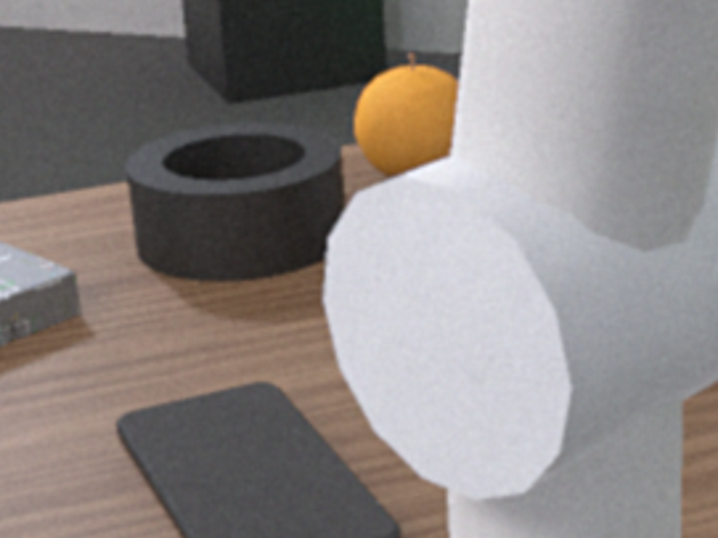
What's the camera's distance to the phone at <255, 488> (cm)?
69.9 cm
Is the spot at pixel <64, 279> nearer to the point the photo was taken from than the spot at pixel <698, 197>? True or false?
false
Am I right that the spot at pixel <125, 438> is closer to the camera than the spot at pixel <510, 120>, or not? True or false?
false
